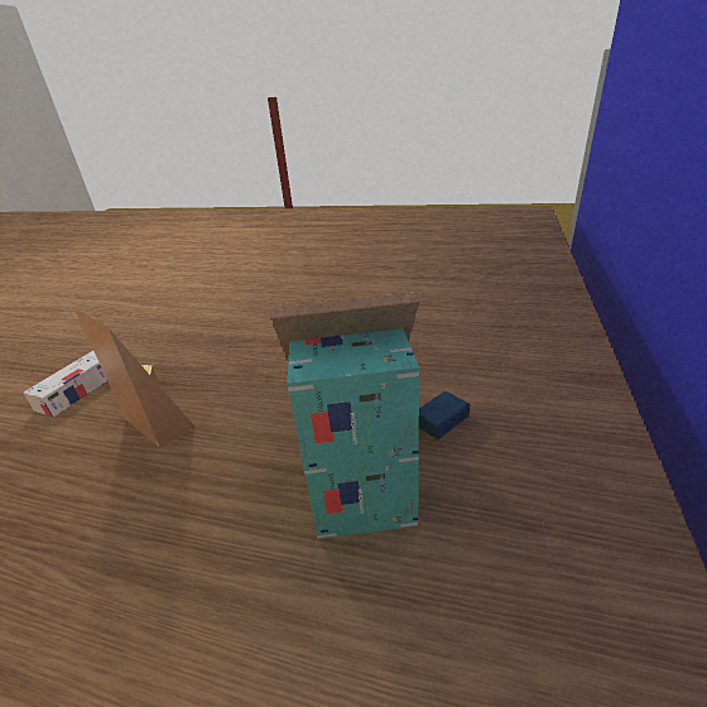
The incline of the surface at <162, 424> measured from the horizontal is 90°.
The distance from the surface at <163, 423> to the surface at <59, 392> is 5.2 inches.
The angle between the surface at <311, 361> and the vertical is 90°.
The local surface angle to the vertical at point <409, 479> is 0°.
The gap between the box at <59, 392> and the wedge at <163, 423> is 2.8 inches.
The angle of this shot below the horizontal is 32°.
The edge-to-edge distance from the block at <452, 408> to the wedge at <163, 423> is 7.5 inches.
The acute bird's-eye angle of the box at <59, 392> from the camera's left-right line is 67°.
